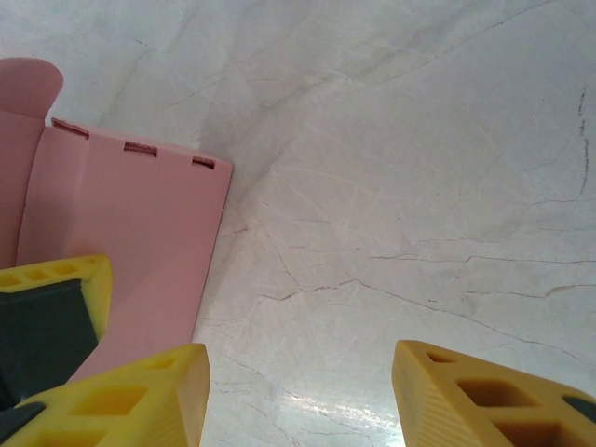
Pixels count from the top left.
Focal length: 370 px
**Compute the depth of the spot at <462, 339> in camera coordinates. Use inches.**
7.0 inches.

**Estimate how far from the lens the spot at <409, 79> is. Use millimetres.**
195 millimetres.

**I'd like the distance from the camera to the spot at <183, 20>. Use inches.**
11.2 inches.

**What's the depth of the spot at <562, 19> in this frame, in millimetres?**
161 millimetres.

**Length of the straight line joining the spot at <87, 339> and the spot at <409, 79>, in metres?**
0.203 metres.

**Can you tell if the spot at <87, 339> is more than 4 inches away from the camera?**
Yep.

